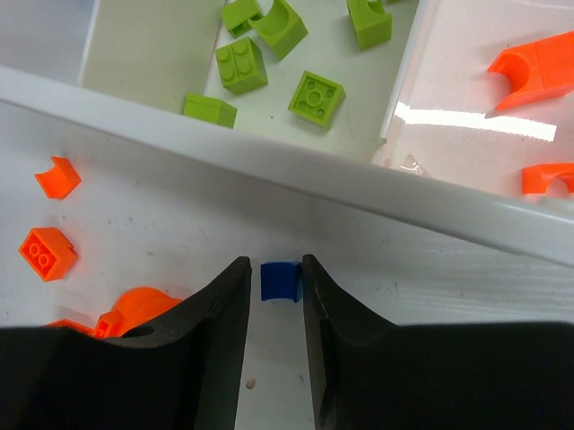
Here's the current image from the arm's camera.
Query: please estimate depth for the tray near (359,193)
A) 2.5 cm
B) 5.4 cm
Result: B)
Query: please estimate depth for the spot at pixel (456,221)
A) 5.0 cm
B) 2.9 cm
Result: A)
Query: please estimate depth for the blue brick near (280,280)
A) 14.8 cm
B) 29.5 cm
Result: A)
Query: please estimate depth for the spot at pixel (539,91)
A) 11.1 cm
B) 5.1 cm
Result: A)
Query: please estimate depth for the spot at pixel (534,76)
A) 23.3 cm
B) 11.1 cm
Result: B)
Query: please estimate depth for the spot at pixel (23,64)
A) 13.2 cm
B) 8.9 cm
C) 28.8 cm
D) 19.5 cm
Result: D)
